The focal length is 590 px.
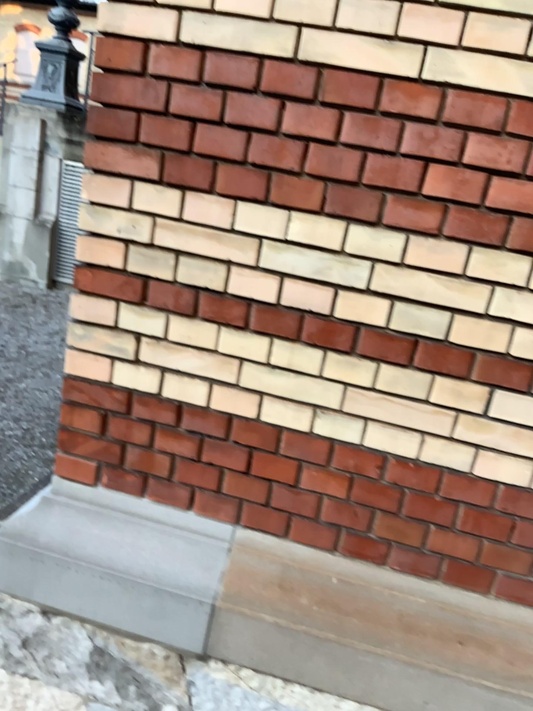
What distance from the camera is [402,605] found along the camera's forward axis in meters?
1.42

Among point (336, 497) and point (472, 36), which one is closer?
point (472, 36)

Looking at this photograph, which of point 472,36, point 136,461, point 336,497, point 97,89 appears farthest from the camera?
point 136,461

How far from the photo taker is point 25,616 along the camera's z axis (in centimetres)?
159

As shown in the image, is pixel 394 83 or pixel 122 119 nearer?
pixel 394 83

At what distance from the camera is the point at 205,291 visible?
4.46 ft

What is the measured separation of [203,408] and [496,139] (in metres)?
0.86

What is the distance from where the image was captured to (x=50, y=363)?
482 centimetres

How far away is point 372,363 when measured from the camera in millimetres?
1321

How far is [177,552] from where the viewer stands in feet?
4.83

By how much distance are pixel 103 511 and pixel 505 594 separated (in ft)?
3.30

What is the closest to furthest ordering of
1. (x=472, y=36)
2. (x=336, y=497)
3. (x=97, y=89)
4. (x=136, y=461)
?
(x=472, y=36) < (x=97, y=89) < (x=336, y=497) < (x=136, y=461)

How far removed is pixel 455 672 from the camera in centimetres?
136

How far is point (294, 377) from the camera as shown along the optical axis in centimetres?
137

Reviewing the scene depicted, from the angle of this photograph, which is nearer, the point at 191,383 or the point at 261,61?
the point at 261,61

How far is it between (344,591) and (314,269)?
777mm

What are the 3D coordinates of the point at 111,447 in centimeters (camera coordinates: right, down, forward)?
(-39, 25, 152)

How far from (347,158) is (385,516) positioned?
2.68 feet

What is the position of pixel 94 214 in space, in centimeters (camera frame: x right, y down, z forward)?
(-40, -31, 138)

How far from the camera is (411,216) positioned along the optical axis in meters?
1.23

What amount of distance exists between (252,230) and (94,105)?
447mm

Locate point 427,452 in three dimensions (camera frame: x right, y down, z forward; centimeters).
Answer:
(37, 24, 135)

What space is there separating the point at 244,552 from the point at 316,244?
0.77 meters
